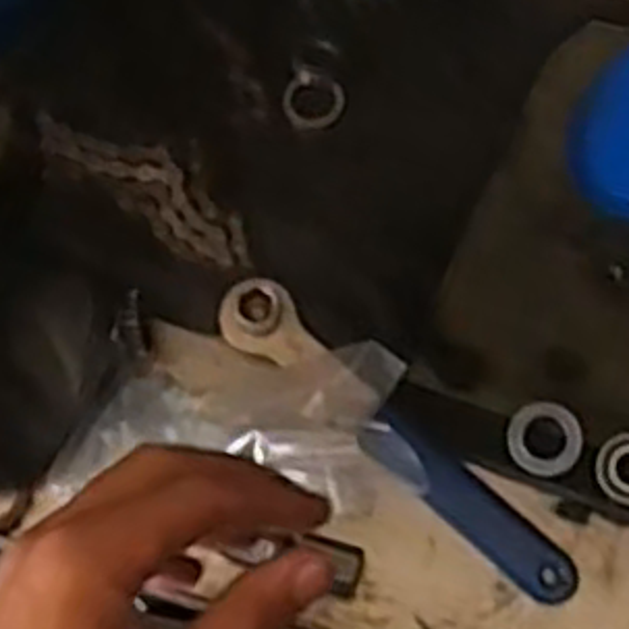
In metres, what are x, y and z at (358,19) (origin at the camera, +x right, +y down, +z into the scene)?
(0.022, -0.147, 0.633)

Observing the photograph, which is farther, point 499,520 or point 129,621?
point 499,520

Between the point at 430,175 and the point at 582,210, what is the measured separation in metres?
0.073

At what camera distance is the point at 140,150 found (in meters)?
0.634

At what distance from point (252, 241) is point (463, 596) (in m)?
0.187

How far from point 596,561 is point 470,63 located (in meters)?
0.237

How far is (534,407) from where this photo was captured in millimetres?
572

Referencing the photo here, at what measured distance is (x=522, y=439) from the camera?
56.9 cm

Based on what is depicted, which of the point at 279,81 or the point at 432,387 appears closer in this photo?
the point at 432,387

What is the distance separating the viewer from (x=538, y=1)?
2.011 feet

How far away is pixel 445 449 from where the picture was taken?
0.573 metres

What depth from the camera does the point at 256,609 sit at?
39.6 cm

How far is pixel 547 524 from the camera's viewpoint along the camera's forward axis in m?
0.567

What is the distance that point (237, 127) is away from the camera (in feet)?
2.077

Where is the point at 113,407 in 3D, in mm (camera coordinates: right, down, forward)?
(-87, 40, 568)

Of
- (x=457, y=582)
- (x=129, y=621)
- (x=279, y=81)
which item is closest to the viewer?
(x=129, y=621)

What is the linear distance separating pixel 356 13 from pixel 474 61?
0.217 ft

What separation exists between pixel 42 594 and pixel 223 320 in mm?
229

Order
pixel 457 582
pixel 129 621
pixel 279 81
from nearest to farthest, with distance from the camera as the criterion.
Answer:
pixel 129 621, pixel 457 582, pixel 279 81

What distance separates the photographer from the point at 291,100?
636 millimetres

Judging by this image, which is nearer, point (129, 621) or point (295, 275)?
point (129, 621)

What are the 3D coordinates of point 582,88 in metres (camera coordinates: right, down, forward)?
(0.131, -0.110, 0.618)

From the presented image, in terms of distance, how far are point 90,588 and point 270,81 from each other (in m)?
0.332
